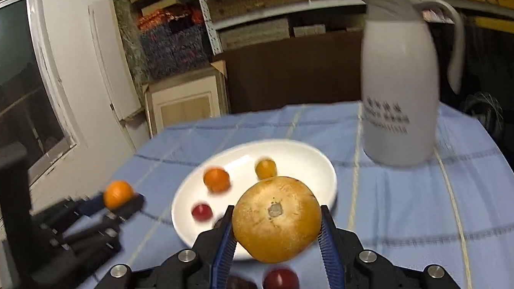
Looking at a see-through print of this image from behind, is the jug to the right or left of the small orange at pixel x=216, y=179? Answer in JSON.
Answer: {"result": "left"}
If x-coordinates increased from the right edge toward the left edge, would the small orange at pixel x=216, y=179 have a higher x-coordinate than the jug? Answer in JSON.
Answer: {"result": "yes"}
